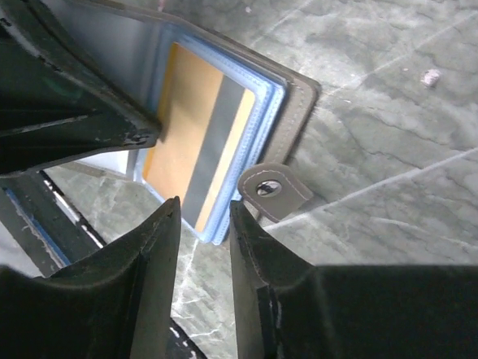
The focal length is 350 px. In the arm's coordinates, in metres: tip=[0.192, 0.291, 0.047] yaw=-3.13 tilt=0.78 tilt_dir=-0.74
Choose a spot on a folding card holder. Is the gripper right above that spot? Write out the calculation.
Folding card holder: at (231, 102)
Where the gripper would land: (234, 186)
Error right in the image ≈ -0.002 m
Error up in the image ≈ 0.040 m
Image right, in the arm's axes = (cos(yaw), sin(yaw)) = (cos(-3.13), sin(-3.13)) = (-1.000, -0.012)
Image up, in the arm's axes = (-sin(yaw), cos(yaw)) = (0.012, -1.000)
Move = error right × image right + error up × image up = -0.002 × (-1.000, -0.012) + 0.040 × (0.012, -1.000) = (0.002, -0.040) m
New position = tip + move = (0.192, 0.291) + (0.002, -0.040) = (0.194, 0.251) m
Distance to move = √(0.002² + (-0.040)²) = 0.040 m
Lined up (within 0.02 m)? 0.040 ≥ 0.02, so no
